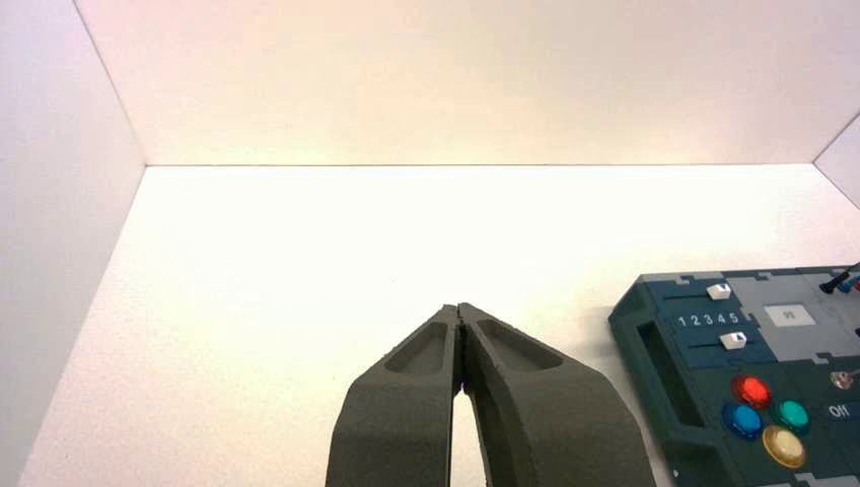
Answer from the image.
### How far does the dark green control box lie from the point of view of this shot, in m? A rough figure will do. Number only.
0.41

